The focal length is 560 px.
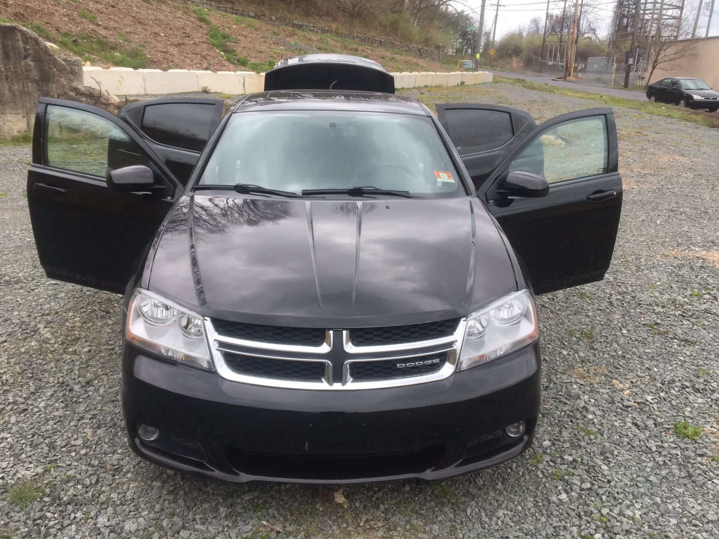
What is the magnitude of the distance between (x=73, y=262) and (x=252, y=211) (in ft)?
4.72

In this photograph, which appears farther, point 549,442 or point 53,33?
point 53,33

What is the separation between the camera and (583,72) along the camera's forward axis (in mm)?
63344

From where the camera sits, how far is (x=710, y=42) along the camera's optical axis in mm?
41094

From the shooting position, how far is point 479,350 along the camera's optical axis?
216cm

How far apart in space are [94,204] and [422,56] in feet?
151

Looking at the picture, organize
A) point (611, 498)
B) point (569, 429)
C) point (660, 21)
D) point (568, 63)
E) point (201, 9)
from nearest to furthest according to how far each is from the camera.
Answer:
point (611, 498) → point (569, 429) → point (201, 9) → point (660, 21) → point (568, 63)

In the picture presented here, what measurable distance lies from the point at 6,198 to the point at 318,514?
693 cm

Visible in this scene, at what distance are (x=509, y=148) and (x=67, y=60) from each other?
10.7 m

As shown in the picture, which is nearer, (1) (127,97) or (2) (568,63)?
(1) (127,97)

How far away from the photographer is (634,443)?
9.25 feet

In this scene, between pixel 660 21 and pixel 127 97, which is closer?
pixel 127 97

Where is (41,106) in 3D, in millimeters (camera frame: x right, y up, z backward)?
(-1970, 1009, -3461)

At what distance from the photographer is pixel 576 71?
6662cm

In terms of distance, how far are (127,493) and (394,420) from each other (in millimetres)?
1244

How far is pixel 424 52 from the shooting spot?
1818 inches

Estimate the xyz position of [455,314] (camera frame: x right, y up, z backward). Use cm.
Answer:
(37, -17, -215)

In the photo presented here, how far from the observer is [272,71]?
708 centimetres

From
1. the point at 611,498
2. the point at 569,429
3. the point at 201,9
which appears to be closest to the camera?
the point at 611,498

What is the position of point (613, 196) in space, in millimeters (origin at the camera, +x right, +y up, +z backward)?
(1611, 464, -3549)

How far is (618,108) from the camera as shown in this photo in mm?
22906

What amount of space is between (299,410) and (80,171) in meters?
2.39

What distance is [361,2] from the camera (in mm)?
38719
